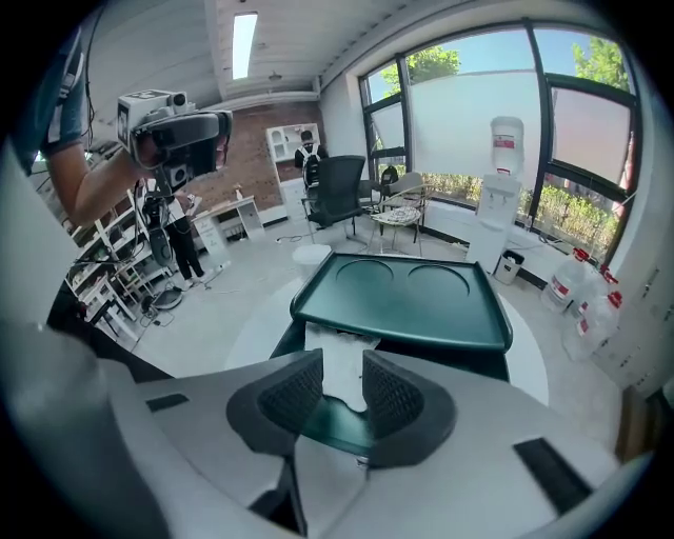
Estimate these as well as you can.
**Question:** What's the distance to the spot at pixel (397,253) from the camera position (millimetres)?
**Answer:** 2222 mm

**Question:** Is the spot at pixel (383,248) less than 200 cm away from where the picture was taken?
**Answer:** No

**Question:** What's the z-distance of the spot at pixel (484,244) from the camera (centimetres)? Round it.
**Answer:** 151 cm

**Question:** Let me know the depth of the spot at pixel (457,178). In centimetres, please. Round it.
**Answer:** 214 cm

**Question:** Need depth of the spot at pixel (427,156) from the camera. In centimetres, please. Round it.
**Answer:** 238 cm

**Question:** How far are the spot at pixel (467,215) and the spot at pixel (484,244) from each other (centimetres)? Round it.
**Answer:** 62 cm

